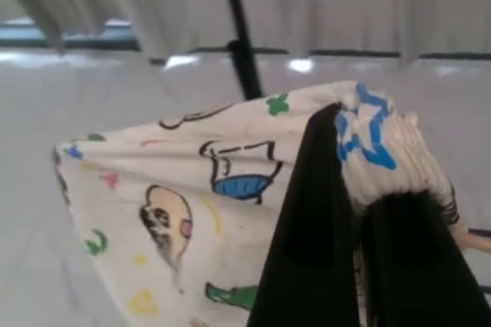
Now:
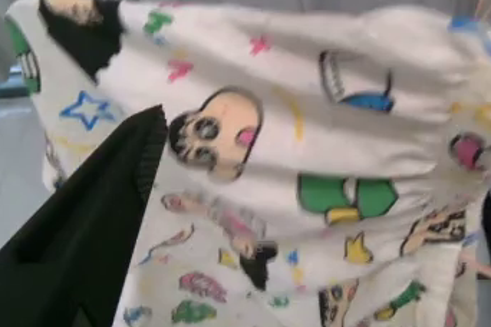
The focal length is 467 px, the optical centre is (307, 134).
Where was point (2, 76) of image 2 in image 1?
[98, 29]
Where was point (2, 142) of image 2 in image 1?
[92, 91]
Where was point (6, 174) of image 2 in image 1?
[93, 122]
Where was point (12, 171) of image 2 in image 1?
[98, 120]
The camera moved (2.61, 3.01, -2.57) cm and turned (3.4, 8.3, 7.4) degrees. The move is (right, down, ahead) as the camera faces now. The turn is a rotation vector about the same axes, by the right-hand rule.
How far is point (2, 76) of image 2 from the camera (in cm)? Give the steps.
In image 1: (98, 29)
Lens distortion: too large to triangulate
Depth by eye ~ 168.1 cm
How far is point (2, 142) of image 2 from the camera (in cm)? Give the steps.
In image 1: (92, 91)
Lens distortion: too large to triangulate
Depth by eye ~ 162.5 cm
